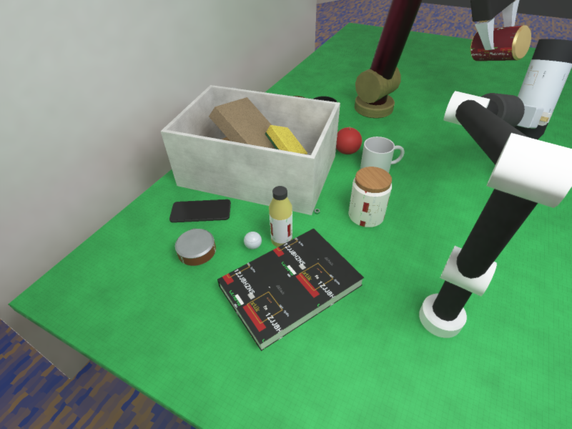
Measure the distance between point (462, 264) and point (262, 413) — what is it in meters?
0.385

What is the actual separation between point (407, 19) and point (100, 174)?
38.74 inches

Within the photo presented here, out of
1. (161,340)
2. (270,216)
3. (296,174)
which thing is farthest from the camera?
(296,174)

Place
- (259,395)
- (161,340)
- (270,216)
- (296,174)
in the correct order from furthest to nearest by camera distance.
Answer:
(296,174)
(270,216)
(161,340)
(259,395)

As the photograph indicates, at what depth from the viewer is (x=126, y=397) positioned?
117.1 centimetres

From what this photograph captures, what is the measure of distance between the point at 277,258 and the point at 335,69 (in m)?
1.048

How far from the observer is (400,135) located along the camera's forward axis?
112.8 cm

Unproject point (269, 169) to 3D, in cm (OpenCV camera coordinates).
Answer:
(-3.9, -10.3, 82.3)

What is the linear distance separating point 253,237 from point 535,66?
706 mm

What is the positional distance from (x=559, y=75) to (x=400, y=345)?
25.44 inches

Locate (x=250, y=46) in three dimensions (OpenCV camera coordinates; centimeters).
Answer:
(-15.3, -72.3, 153.4)

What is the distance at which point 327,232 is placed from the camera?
2.751ft

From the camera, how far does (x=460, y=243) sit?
806 millimetres

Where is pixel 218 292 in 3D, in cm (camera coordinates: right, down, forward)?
(-13.8, 16.0, 72.5)

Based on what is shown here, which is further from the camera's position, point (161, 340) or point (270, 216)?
point (270, 216)

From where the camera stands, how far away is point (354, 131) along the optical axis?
1017mm

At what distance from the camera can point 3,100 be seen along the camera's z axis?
773 mm

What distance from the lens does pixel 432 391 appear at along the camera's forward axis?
22.94 inches

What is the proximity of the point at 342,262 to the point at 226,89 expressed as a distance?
0.599 m

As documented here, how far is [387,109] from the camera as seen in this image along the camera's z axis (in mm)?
1190

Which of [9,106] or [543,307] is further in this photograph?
[9,106]

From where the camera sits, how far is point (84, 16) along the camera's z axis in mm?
869

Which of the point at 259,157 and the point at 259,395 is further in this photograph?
the point at 259,157
